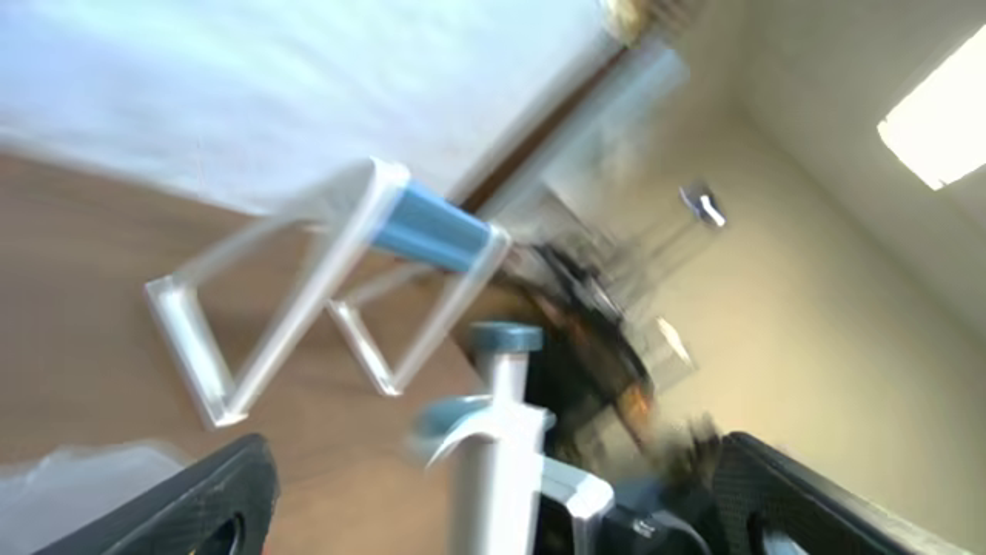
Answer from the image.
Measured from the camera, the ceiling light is 187.9 cm away.
